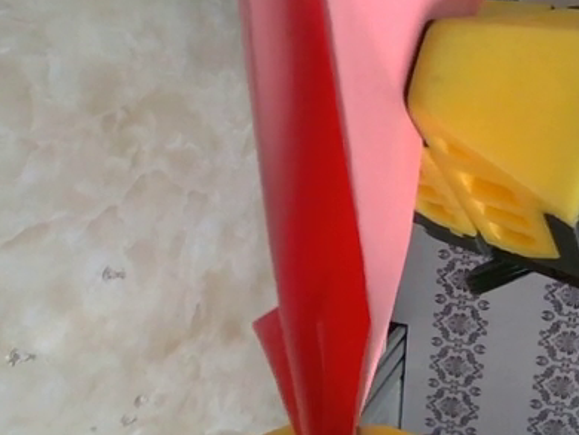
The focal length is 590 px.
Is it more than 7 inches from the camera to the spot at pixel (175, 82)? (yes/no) Yes
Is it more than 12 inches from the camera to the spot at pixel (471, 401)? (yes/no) Yes
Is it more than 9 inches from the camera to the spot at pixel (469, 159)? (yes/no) No
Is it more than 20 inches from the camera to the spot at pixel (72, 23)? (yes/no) No
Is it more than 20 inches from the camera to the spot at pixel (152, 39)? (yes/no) No
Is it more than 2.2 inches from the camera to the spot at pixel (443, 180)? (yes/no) Yes
